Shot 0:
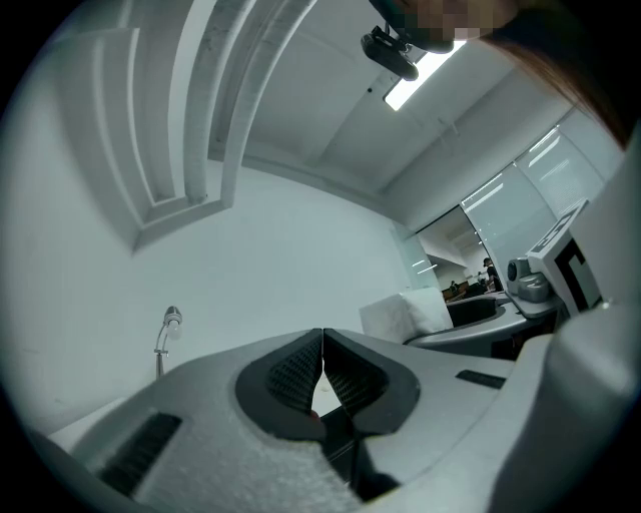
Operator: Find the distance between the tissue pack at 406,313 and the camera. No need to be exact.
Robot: About 10 centimeters
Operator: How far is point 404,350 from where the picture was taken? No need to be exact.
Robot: About 7 centimeters
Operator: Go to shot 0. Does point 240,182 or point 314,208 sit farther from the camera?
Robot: Point 314,208
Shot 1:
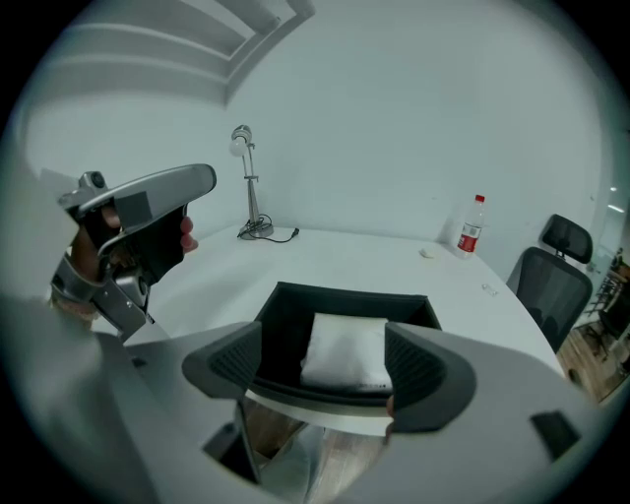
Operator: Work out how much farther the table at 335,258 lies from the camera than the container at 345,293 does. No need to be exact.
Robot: About 26 centimeters
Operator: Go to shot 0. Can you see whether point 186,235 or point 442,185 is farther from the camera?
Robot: Point 442,185
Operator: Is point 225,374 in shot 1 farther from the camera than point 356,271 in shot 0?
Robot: No
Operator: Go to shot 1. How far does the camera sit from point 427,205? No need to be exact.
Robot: About 48 centimeters
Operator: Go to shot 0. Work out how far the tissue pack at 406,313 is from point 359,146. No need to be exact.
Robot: About 278 centimeters
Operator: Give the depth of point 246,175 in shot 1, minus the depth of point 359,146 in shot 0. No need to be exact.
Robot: -161 centimeters
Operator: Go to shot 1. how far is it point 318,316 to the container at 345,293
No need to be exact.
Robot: About 5 centimeters
